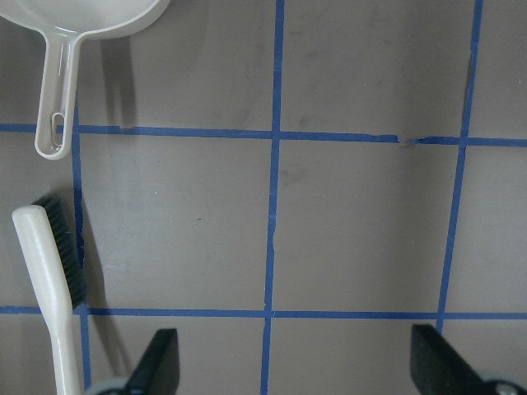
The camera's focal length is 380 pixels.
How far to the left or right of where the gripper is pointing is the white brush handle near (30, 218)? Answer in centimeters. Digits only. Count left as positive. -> +27.4
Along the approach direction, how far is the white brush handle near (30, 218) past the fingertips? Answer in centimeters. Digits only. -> 26.4
